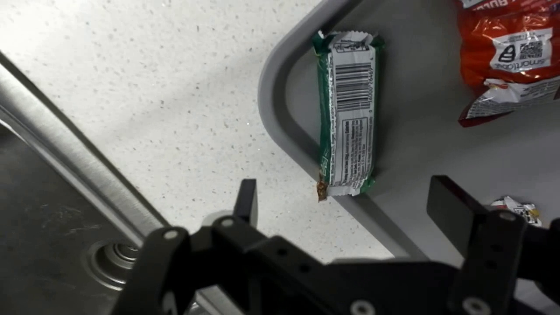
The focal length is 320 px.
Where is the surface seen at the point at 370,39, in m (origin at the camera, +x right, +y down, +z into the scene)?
(0.059, -0.078, 0.216)

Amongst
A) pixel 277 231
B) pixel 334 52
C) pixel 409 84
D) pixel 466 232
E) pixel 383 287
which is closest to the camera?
pixel 383 287

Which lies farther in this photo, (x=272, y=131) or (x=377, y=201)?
(x=377, y=201)

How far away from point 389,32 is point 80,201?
453 mm

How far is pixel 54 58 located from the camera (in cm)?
23.5

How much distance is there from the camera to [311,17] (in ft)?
0.683

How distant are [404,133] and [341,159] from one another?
0.218 ft

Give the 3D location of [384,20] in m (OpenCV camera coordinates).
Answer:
(0.071, -0.093, 0.224)

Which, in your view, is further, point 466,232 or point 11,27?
point 11,27

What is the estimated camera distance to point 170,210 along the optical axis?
0.995ft

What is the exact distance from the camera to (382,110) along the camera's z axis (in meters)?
0.256

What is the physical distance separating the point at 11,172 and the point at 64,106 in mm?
263

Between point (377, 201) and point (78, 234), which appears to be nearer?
point (377, 201)

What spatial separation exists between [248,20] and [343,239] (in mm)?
225

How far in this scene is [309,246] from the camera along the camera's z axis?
1.076 ft

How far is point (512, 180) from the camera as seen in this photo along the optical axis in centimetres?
29.0

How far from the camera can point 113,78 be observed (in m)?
0.243

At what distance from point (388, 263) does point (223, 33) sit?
0.194 meters

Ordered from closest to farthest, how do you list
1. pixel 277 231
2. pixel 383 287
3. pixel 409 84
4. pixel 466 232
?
pixel 383 287 < pixel 466 232 < pixel 409 84 < pixel 277 231

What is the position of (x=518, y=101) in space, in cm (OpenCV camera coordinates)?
(14.4, -3.2, 19.5)

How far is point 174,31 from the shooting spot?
0.227 metres

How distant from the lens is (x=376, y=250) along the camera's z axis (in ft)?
1.094

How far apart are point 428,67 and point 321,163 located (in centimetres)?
10.9
